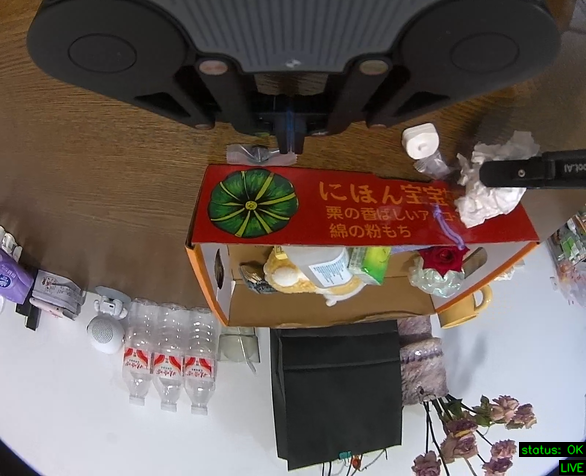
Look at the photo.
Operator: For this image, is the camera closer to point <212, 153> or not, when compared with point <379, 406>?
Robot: Yep
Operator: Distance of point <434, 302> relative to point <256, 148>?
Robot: 37.1 centimetres
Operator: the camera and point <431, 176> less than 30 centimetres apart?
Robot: Yep
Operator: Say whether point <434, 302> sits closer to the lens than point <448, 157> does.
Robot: Nope
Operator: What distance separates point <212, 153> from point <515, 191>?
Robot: 22.2 centimetres
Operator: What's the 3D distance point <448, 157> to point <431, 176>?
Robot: 2.4 centimetres
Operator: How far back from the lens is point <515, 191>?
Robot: 14.3 centimetres
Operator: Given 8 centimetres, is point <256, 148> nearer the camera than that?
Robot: Nope
